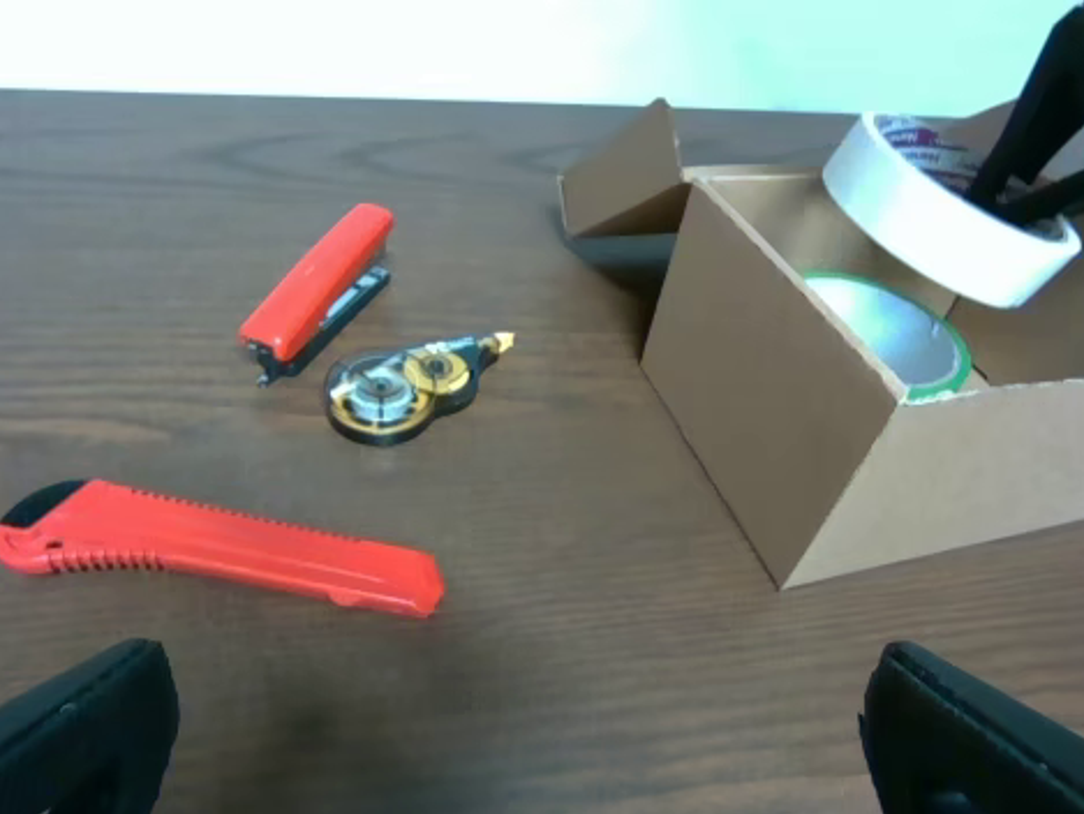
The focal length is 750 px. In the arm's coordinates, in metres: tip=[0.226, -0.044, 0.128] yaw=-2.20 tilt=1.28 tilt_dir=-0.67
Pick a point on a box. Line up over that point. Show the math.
Box: pixel (865, 477)
Going straight down, the gripper lands: below the picture
Error right in the picture ≈ 0.122 m
Error up in the picture ≈ 0.116 m
Picture right, in the arm's axes = (cos(yaw), sin(yaw)) = (cos(-2.20), sin(-2.20)) = (-0.589, -0.808)
Picture up, in the arm's axes = (-sin(yaw), cos(yaw)) = (0.808, -0.589)
Move = error right × picture right + error up × picture up = 0.122 × (-0.589, -0.808) + 0.116 × (0.808, -0.589) = (0.022, -0.167) m
Goal = tip + move = (0.226, -0.044) + (0.022, -0.167) = (0.248, -0.211) m
Distance to move = √(0.022² + (-0.167)²) = 0.168 m
Lined up before the move (within 0.02 m)? 0.168 ≥ 0.02, so no
